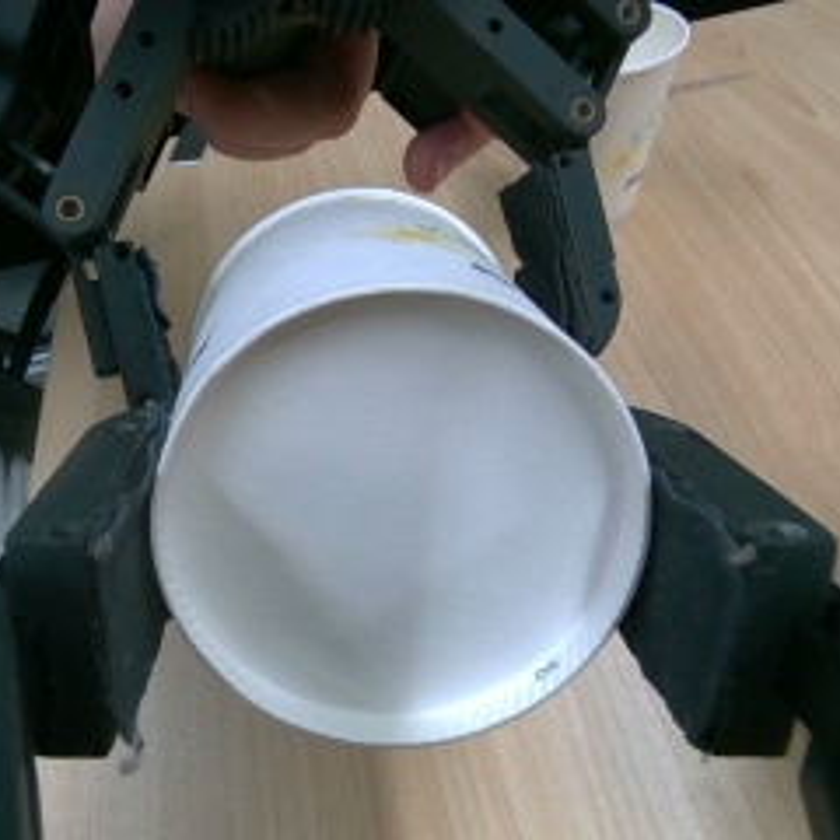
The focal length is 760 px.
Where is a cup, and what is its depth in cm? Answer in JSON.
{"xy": [400, 491], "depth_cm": 8.0}
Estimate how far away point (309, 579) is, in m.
0.083
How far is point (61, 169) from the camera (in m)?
0.139
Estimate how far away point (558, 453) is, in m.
0.079
